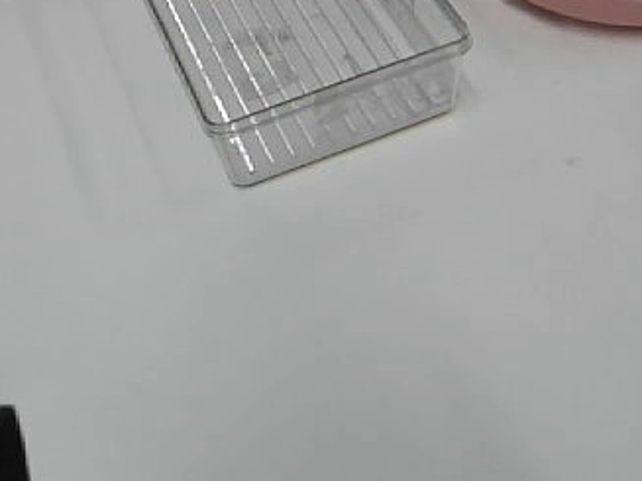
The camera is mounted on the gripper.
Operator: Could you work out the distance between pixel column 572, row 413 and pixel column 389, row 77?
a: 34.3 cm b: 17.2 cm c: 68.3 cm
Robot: b
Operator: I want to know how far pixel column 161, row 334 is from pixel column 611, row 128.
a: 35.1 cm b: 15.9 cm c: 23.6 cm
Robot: c
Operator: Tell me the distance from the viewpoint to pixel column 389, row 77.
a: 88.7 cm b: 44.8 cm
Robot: b
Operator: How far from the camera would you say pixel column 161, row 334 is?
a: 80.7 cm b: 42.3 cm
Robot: b
